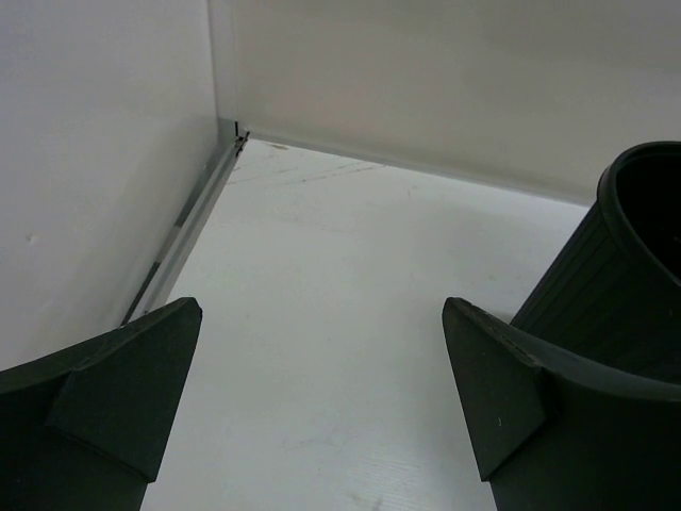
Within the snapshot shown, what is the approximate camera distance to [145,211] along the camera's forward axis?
56.0 centimetres

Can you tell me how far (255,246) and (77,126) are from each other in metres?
0.256

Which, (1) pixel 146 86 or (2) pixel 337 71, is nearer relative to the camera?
(1) pixel 146 86

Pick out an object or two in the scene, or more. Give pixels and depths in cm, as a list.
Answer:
- metal rail (181,245): 62.3 cm
- bin (628,286): 29.4 cm

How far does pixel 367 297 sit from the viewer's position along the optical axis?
54.8 cm

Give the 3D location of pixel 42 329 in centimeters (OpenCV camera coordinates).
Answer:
(-28.7, 6.5, 39.2)

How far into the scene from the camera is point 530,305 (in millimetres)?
444

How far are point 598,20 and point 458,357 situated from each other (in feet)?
2.007

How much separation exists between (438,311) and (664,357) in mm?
276

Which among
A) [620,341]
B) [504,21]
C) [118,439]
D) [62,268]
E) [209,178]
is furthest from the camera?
[209,178]

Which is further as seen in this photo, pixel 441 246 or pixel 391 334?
pixel 441 246

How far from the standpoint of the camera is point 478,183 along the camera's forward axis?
2.389 ft

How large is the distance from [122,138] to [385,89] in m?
0.399

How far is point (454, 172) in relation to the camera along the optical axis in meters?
0.746

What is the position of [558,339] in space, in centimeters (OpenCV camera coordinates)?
(20.0, 7.2, 38.5)

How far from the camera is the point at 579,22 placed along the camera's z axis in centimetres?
54.7

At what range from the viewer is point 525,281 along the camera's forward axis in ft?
1.964

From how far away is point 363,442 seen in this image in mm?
433
